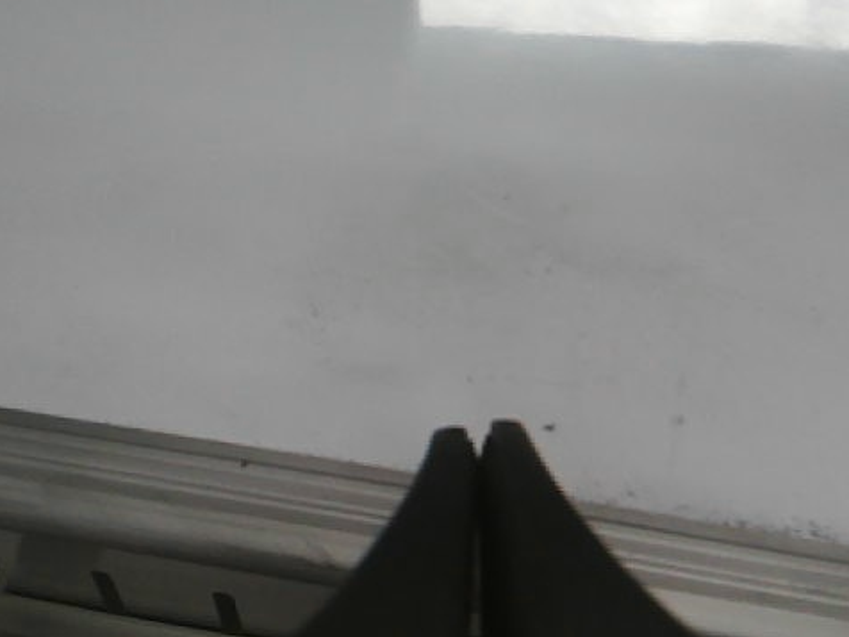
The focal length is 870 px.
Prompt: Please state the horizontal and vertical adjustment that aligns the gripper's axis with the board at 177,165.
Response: Left by 6.5 centimeters; up by 2.3 centimeters.

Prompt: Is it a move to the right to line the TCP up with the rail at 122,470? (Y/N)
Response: N.

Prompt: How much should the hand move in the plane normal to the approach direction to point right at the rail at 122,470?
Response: Left by 6.9 centimeters; down by 2.7 centimeters.

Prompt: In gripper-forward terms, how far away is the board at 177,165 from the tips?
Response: ~8.4 centimeters.

